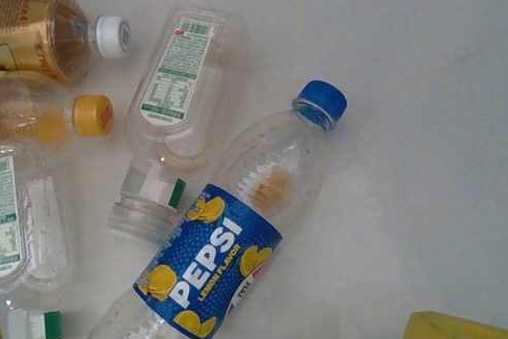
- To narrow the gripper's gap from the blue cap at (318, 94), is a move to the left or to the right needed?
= right
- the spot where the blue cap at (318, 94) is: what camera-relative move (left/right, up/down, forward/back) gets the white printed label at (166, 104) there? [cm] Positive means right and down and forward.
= 9.4, -0.6, -0.2
